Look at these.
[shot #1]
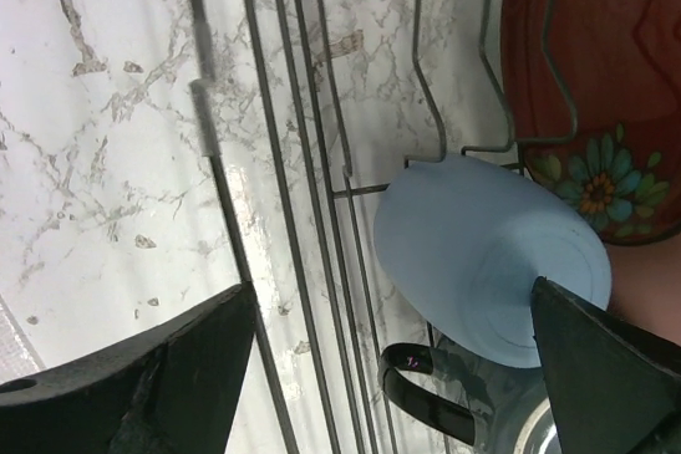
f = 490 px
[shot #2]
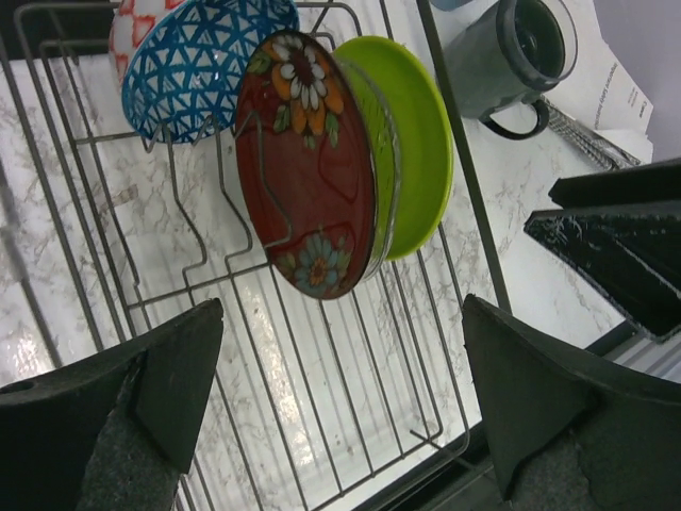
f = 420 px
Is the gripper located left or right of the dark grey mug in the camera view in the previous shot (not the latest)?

left

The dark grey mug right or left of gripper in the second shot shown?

right

